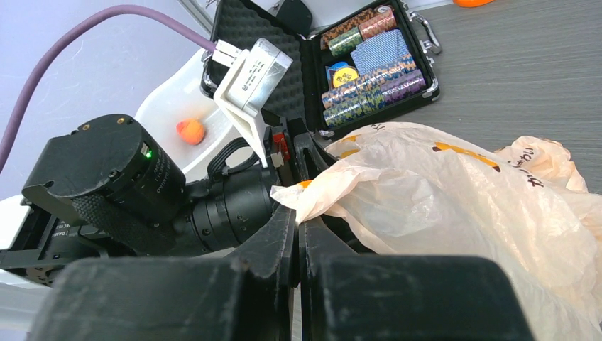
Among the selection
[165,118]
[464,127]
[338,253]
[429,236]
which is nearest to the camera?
[338,253]

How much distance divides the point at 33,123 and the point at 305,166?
2.393 feet

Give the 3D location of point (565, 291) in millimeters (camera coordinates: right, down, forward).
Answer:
(164, 75, 190)

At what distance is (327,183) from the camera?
0.12 m

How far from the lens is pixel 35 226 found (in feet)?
0.72

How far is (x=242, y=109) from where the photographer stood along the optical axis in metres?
0.19

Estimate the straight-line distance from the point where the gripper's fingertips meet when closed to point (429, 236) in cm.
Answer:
6.9

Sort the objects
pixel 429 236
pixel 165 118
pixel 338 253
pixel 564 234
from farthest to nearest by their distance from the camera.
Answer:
pixel 165 118
pixel 564 234
pixel 429 236
pixel 338 253

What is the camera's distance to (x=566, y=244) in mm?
195

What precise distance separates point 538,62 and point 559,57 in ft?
0.08

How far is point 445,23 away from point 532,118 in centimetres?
26.3

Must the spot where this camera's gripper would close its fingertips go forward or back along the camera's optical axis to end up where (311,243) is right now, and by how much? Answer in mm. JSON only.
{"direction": "back", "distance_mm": 58}

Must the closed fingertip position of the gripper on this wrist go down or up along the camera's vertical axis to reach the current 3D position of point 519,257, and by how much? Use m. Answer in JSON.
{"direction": "down", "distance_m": 0.037}

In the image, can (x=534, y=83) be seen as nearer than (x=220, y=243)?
No

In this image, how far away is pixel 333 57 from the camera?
2.132 feet

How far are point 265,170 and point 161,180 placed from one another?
0.216ft

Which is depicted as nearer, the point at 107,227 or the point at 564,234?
the point at 107,227

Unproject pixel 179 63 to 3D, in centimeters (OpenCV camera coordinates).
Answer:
(-36.1, -31.7, 89.6)

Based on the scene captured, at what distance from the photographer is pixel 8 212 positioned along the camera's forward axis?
228 mm

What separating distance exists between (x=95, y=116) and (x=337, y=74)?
0.59 m

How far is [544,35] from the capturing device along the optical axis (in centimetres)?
45.2

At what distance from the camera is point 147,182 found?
170mm

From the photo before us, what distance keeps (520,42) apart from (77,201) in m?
0.59

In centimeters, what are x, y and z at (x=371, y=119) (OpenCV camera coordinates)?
(11.6, -8.7, 51.6)

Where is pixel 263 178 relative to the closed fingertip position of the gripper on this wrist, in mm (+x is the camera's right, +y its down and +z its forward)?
(-24, -12, 61)

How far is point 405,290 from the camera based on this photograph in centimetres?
3.2

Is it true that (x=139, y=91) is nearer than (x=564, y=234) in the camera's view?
No
